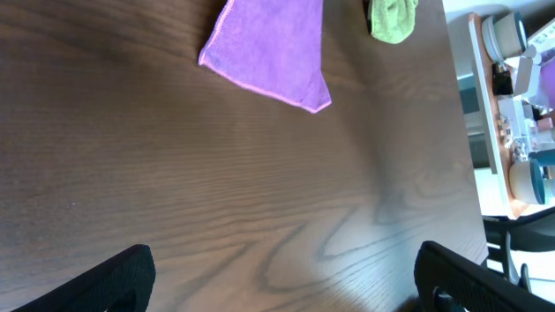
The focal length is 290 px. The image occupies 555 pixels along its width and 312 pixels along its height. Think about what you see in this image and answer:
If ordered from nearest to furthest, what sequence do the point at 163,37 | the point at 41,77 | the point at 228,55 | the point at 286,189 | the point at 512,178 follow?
1. the point at 41,77
2. the point at 163,37
3. the point at 228,55
4. the point at 286,189
5. the point at 512,178

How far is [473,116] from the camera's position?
1132 mm

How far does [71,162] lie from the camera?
8.20 inches

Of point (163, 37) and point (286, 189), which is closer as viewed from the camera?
point (163, 37)

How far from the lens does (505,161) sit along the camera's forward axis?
1145mm

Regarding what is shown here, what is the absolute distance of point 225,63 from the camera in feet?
1.010

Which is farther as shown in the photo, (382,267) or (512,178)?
(512,178)

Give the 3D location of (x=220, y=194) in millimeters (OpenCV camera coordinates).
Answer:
(-57, 38, 286)

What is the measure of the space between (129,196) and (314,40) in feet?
1.058

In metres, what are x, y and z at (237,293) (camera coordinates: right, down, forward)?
(-0.040, 0.137, 0.284)

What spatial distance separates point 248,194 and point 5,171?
0.631ft

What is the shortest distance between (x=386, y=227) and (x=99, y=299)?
47.9cm

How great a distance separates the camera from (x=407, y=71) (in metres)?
0.617

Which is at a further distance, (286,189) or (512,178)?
(512,178)

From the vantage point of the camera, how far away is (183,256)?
0.253m

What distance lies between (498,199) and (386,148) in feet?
3.124

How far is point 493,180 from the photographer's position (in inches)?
44.85

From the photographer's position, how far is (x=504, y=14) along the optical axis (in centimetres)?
109.3

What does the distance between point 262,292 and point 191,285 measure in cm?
8.3

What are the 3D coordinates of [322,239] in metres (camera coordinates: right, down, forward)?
(0.059, 0.109, 0.375)

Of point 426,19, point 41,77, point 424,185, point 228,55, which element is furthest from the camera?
point 426,19

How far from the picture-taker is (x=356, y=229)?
42.6 centimetres

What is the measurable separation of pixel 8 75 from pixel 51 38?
1.58 inches
